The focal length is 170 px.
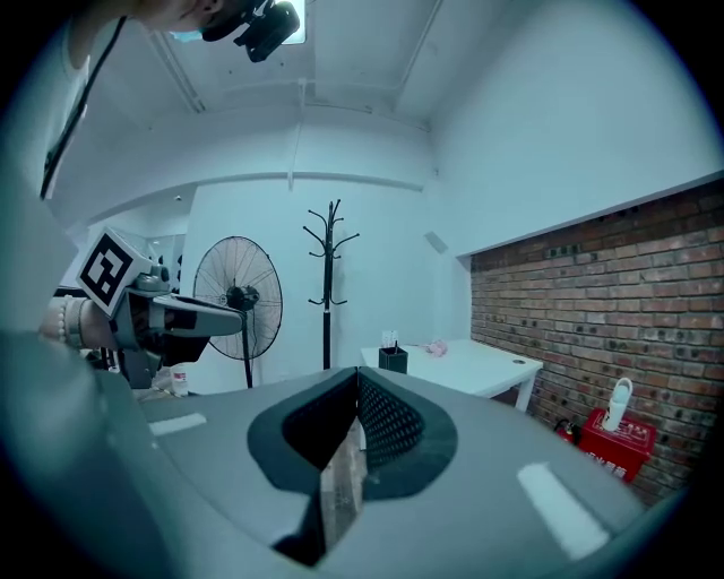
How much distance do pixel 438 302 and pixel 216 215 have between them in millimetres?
2129

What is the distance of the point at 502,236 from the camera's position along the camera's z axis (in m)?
0.87

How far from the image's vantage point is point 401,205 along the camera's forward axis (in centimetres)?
145.9

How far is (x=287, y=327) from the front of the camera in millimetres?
1247

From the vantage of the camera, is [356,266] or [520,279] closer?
[520,279]

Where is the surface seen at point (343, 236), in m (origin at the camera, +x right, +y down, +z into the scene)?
(-0.151, -0.387, 1.361)

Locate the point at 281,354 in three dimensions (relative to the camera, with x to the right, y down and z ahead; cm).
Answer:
(-63.6, 55.3, 122.4)

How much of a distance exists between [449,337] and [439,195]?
1238 millimetres

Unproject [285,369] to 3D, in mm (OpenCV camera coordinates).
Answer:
(-608, 678, 1222)

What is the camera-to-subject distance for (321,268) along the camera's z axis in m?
1.32

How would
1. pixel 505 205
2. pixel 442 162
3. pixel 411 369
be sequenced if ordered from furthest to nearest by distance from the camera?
1. pixel 442 162
2. pixel 505 205
3. pixel 411 369

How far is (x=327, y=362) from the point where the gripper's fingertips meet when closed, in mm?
1109

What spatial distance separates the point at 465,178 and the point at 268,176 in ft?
5.50

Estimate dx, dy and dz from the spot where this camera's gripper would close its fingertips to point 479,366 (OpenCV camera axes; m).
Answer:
(0.539, 0.323, 0.541)

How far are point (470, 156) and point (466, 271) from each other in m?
0.95

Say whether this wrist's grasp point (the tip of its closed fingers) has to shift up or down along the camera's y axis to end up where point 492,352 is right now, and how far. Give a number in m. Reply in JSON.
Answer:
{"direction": "down", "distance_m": 0.329}

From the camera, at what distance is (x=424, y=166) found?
1.46 metres

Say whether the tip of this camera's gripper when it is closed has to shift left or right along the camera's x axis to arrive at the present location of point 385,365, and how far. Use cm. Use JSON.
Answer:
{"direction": "right", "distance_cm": 9.4}

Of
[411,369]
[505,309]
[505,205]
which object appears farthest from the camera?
[505,309]

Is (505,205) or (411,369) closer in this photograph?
(411,369)

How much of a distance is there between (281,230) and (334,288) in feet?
2.13

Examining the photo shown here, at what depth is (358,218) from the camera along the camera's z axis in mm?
1390

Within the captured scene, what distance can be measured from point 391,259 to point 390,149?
3.655 feet

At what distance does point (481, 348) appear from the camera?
86.8cm

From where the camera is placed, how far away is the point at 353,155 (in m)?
1.36

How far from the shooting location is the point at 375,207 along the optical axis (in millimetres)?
1419

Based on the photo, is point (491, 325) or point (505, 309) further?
point (491, 325)
